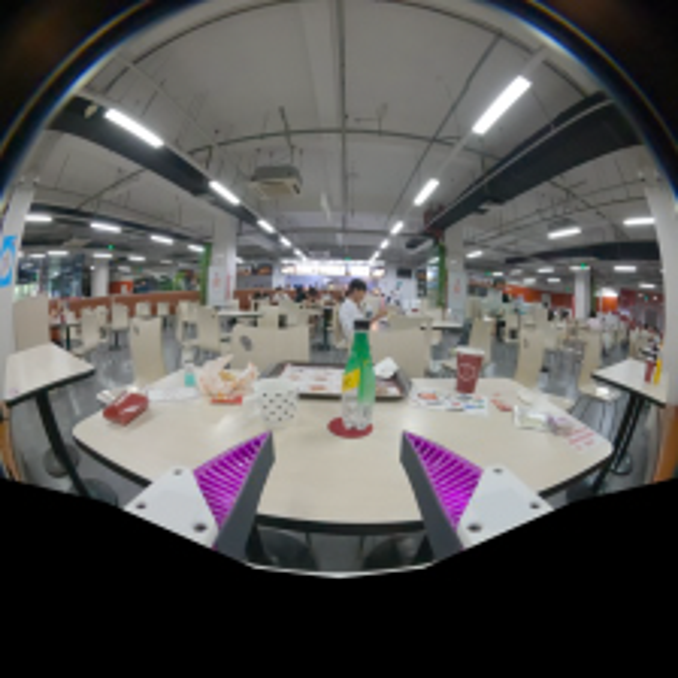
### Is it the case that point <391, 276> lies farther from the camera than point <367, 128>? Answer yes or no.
Yes

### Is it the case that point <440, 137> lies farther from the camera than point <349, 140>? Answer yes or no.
No

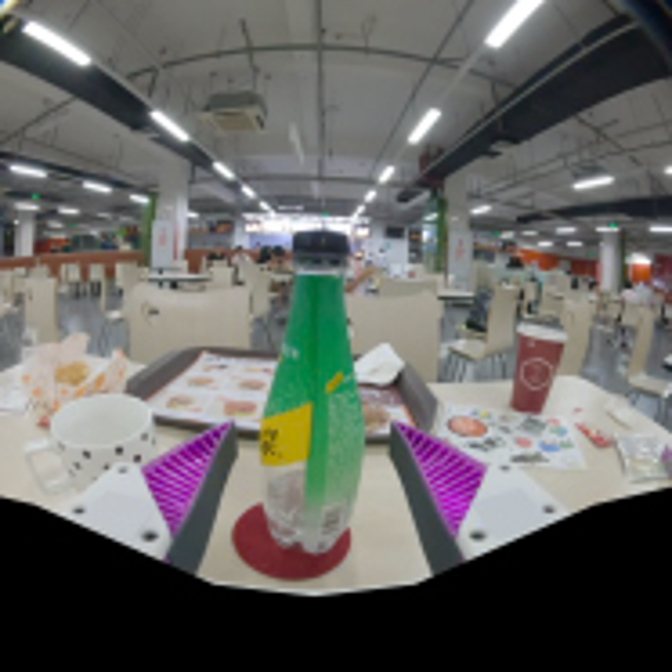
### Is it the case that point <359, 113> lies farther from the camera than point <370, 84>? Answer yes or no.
Yes

